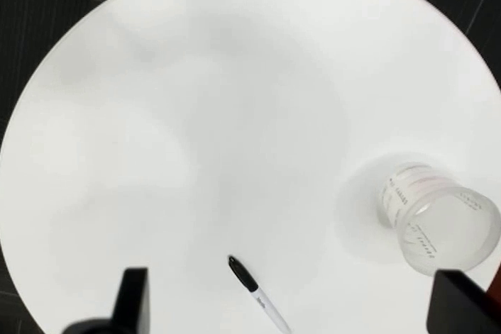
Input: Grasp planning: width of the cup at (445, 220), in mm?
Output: 121 millimeters.
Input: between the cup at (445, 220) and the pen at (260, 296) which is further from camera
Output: The pen.
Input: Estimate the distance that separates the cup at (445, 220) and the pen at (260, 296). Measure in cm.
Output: 23.4 centimeters.
